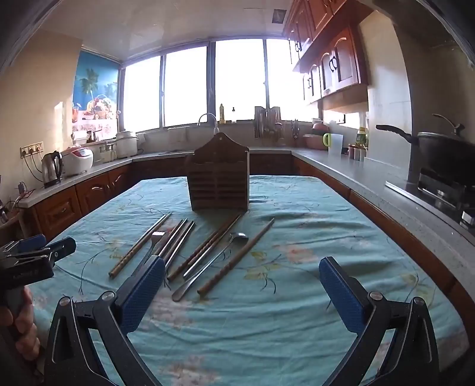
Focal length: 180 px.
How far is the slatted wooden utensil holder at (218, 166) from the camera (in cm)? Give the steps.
True span ~ 12.8 cm
Edges: (186, 171), (248, 171)
Span in pixels = 248 - 186 = 62 px
Depth = focal length * true span / span in pixels = 180 * 12.8 / 62 = 37.2 cm
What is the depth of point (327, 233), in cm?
27.0
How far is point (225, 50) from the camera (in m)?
1.600
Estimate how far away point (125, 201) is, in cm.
45.5
